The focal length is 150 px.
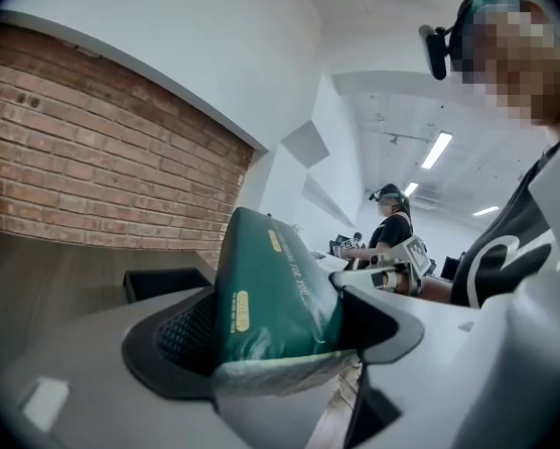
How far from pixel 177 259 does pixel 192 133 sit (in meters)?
0.569

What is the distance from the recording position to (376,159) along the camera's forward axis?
121.60 inches

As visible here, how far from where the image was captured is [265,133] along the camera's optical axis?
0.737m

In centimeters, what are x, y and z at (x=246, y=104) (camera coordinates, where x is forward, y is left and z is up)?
(58.8, 15.8, 56.4)

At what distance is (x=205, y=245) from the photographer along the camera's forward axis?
2.625 feet

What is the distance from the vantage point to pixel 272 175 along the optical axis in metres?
0.812

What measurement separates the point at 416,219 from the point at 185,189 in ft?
18.563

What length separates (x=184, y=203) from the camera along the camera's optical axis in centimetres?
64.1

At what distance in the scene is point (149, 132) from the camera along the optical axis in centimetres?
42.0

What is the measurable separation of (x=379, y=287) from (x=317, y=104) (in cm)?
91.9

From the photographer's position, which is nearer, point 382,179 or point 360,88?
point 360,88

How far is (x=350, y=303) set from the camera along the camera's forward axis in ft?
0.315

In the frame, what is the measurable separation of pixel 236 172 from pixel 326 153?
2.100ft

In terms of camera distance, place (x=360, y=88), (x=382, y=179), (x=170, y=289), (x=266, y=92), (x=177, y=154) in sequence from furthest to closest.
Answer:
(x=382, y=179) → (x=360, y=88) → (x=266, y=92) → (x=177, y=154) → (x=170, y=289)

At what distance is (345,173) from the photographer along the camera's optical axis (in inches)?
85.61

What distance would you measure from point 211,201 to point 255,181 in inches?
10.71

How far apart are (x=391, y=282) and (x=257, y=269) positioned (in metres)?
0.202

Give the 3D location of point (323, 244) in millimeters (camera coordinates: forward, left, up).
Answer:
(2614, -771, -358)

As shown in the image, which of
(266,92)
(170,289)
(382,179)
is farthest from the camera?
(382,179)

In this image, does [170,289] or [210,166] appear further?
[210,166]

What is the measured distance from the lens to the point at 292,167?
0.947 meters

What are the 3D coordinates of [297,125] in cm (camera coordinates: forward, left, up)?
(72.2, -9.6, 52.9)

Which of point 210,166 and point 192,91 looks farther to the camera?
point 210,166
